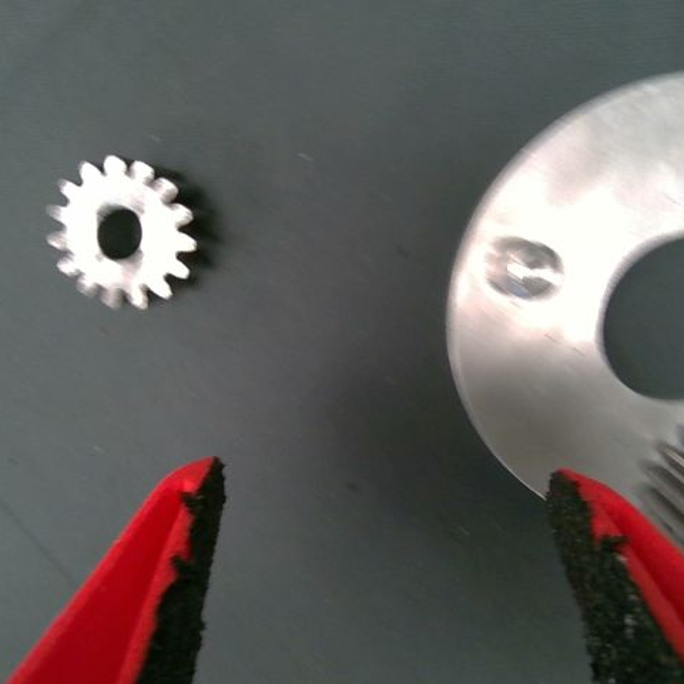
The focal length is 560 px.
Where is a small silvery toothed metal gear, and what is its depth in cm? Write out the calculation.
Location: (120, 238)
Endpoints: (91, 293), (153, 170)
Size in pixels = sqrt((153 - 91)**2 + (293 - 170)**2) = 138 px
True size ~ 4.1 cm
Distance from the camera = focal length * true size / size in pixels = 560 * 4.1 / 138 = 16.6 cm
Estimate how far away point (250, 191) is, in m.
0.17
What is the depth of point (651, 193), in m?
0.15
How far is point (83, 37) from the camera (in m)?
0.17
